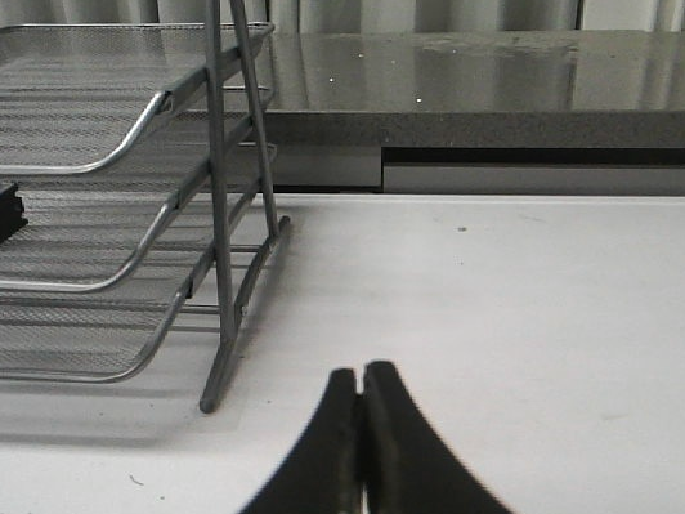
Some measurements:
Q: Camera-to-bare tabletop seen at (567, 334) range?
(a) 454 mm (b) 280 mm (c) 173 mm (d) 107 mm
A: (a)
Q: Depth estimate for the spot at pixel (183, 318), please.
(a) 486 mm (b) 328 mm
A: (a)
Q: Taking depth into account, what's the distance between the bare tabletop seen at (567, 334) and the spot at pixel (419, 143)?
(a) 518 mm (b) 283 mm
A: (b)
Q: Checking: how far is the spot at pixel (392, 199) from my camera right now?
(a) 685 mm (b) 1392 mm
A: (a)
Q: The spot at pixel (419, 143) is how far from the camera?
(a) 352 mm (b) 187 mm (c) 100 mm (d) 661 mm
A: (d)
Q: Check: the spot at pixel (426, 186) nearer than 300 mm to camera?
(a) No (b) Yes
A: (a)
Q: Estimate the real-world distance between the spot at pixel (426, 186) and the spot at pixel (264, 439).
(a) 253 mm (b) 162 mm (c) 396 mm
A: (c)
